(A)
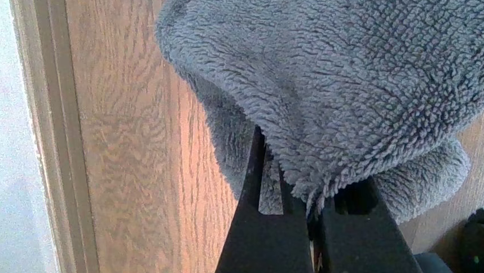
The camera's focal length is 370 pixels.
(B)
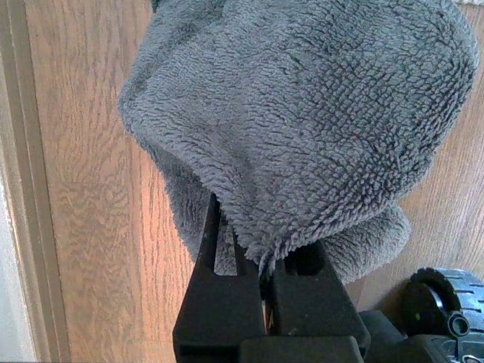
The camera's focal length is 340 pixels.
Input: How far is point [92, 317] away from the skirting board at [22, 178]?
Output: 28.2 cm
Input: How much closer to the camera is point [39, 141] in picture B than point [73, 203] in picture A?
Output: 7.1 cm
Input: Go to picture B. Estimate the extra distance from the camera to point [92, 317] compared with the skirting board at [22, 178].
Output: 15.3 cm
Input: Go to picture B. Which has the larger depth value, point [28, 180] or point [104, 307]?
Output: point [104, 307]
